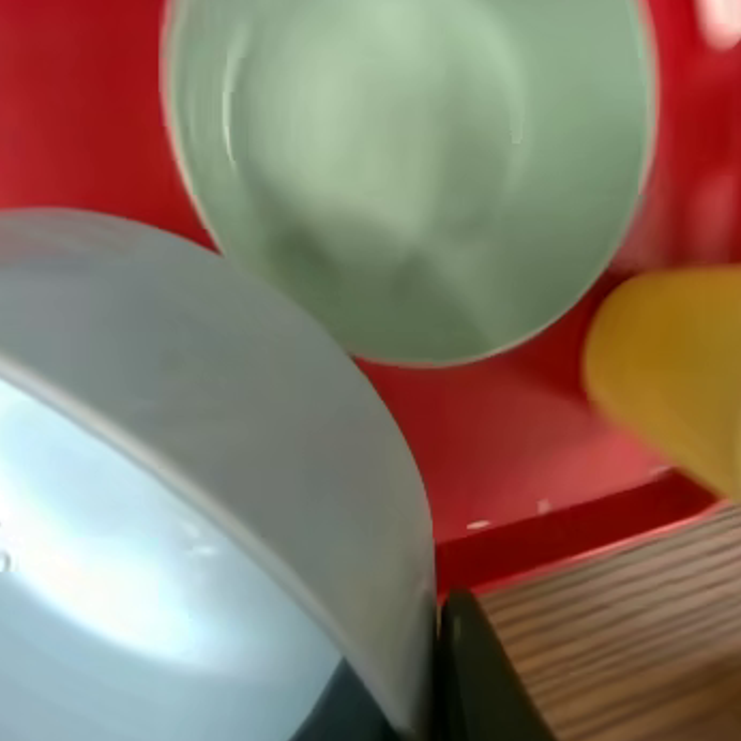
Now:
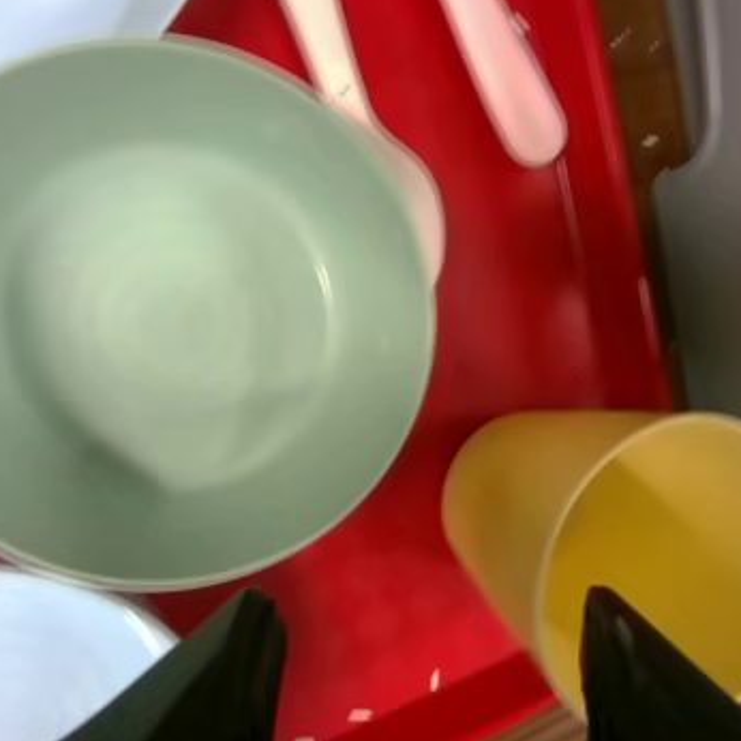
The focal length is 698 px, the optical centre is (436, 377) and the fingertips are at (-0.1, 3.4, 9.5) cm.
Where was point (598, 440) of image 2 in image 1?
out of view
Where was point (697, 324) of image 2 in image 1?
out of view
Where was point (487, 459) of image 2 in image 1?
[647, 307]
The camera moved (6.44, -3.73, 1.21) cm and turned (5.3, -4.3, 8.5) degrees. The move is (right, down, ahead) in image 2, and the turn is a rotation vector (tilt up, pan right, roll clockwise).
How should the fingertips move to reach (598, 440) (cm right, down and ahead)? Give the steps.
In image 1: out of view, so can't triangulate
Estimated depth ~ 15.4 cm
Right of the camera = (x - centre x) * depth / focal length = (598 - 436) * 15.4 / 698 = 3.6 cm
Down from the camera = (y - centre y) * depth / focal length = (440 - 377) * 15.4 / 698 = 1.4 cm
Offset = (right, down, depth) - fingertips = (3.6, 1.4, 15.4) - (-0.1, 3.4, 9.5) = (3.7, -2.0, 5.9) cm
Is that point where the fingertips would close? no
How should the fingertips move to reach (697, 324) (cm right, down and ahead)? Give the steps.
In image 1: out of view, so can't triangulate
Estimated depth ~ 24.2 cm
Right of the camera = (x - centre x) * depth / focal length = (697 - 436) * 24.2 / 698 = 9.0 cm
Down from the camera = (y - centre y) * depth / focal length = (324 - 377) * 24.2 / 698 = -1.8 cm
Offset = (right, down, depth) - fingertips = (9.0, -1.8, 24.2) - (-0.1, 3.4, 9.5) = (9.1, -5.2, 14.7) cm
Is that point where the fingertips would close? no
